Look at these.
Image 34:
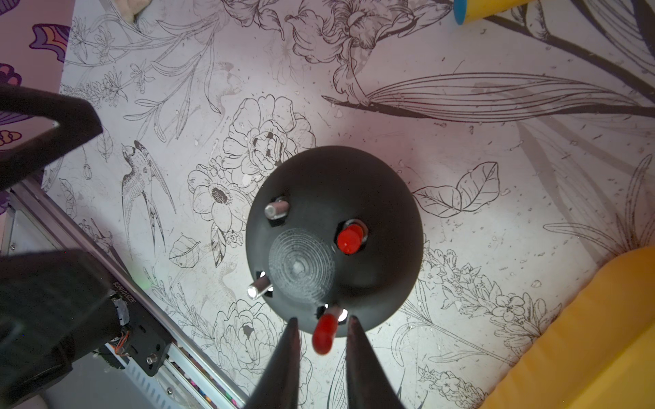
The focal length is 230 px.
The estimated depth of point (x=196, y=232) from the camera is 11.3 inches.
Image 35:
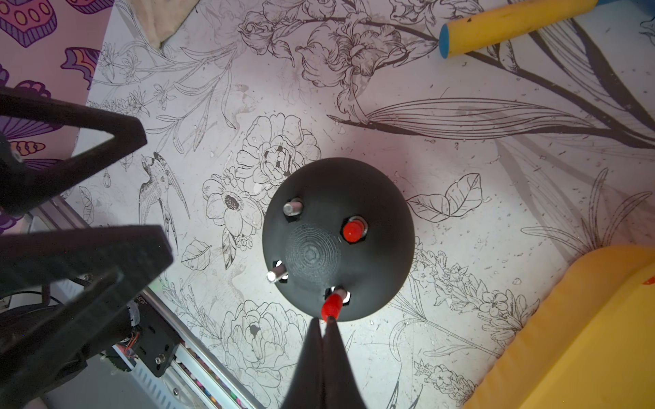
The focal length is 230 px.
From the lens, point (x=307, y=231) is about 5.3 inches away.
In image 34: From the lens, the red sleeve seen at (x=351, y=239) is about 3.8 inches away.
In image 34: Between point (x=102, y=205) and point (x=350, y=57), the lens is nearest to point (x=350, y=57).
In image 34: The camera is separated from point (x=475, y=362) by 7.8 inches.
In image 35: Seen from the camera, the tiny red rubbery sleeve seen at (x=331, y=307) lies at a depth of 4.7 inches.
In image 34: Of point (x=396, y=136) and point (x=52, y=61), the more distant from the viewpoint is point (x=52, y=61).
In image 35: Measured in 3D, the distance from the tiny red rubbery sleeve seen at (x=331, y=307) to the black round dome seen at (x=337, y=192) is 2.4 inches.
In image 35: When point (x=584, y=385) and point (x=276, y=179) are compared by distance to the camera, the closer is point (x=584, y=385).
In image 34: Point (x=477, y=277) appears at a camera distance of 7.6 inches.
